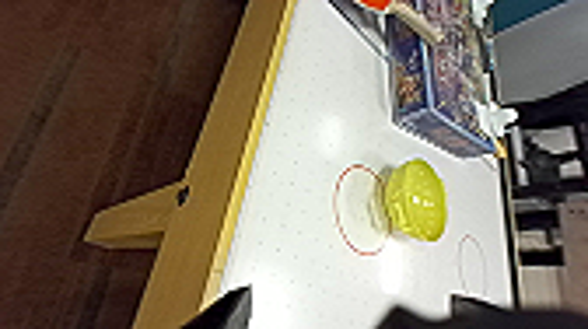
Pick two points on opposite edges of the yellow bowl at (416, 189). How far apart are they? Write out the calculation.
Physical span ~ 11.2 cm
Endpoints: (416, 162), (416, 236)
Span in the image = 236 - 162 = 74 px
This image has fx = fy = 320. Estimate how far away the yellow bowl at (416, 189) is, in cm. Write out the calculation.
Distance = focal length * physical span / span in the image = 320 * 11.2 / 74 = 48.4 cm
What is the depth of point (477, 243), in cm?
68.3
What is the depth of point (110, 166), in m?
0.953
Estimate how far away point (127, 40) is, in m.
1.074
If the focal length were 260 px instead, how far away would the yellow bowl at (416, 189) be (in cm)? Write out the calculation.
Distance = focal length * physical span / span in the image = 260 * 11.2 / 74 = 39.4 cm
